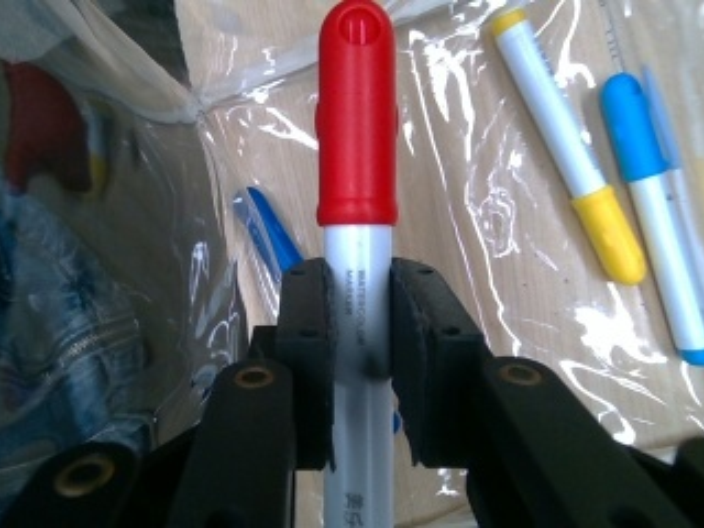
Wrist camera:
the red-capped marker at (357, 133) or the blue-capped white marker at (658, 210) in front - The red-capped marker.
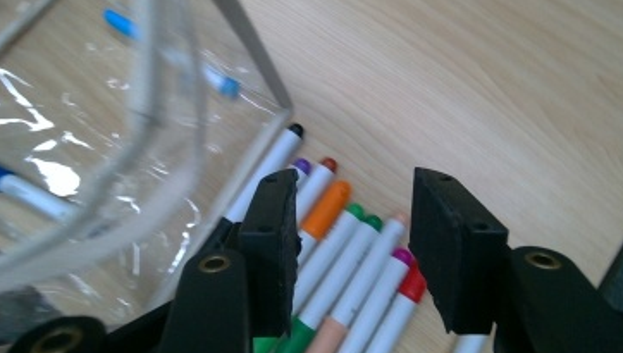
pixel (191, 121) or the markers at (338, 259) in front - The markers at (338, 259).
